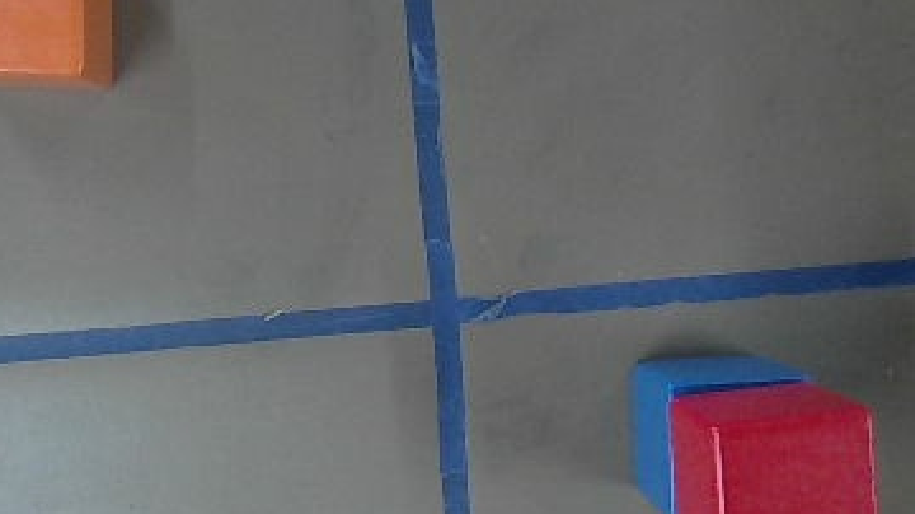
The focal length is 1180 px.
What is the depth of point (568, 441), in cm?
45.0
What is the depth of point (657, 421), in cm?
41.4
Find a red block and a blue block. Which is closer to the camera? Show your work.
Red block: pixel (773, 459), depth: about 35.2 cm
Blue block: pixel (662, 382), depth: about 40.7 cm
Depths: 35.2 < 40.7
Closer to the camera: red block
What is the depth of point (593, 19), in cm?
42.5
